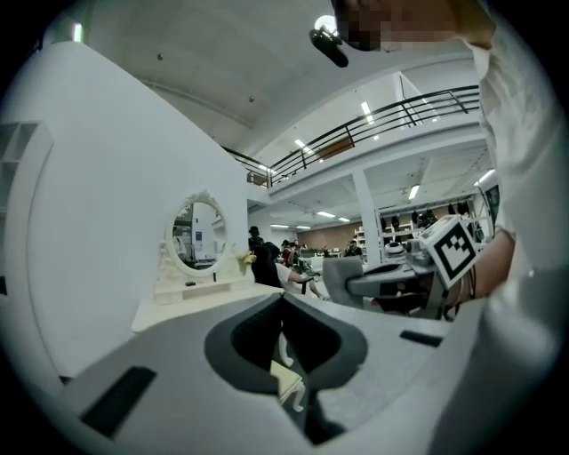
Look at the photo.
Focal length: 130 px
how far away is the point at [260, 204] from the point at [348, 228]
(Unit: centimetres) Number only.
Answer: 453.6
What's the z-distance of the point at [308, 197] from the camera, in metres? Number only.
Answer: 4.152
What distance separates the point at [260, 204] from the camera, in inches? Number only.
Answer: 152.4
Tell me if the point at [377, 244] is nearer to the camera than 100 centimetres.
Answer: No
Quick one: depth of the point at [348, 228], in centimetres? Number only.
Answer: 612.6
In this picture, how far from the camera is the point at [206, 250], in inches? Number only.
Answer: 41.5
